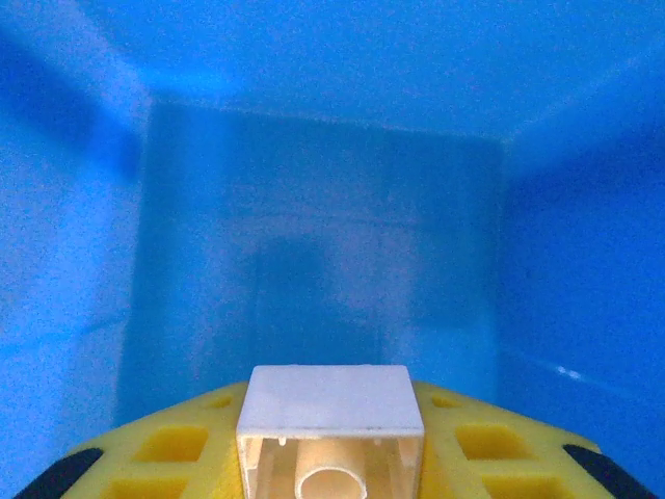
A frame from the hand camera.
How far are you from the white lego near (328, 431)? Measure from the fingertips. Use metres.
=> 0.025
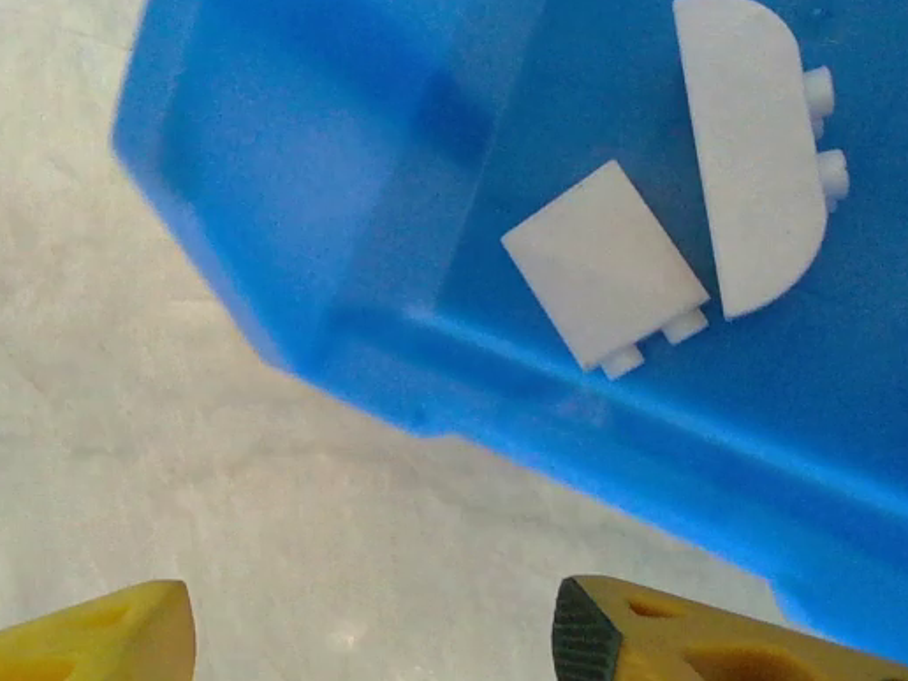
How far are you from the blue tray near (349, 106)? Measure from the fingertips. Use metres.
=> 0.090
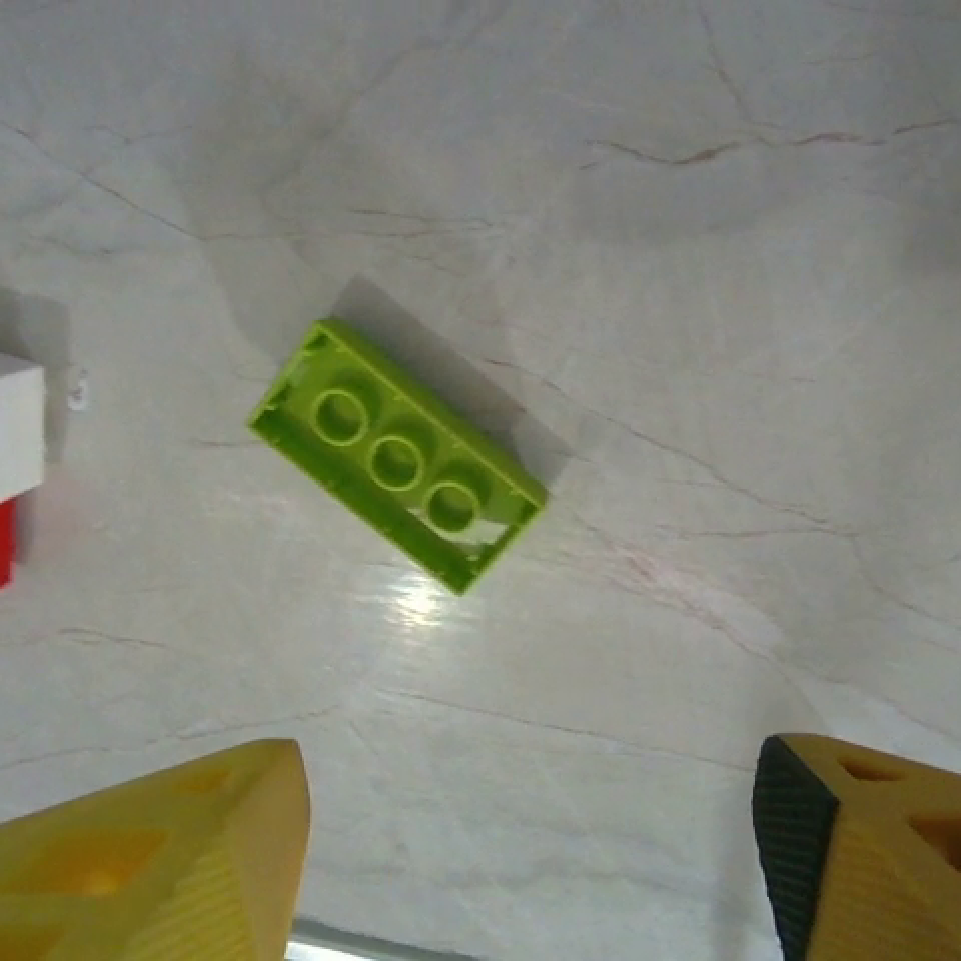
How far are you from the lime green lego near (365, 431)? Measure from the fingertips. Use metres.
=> 0.101
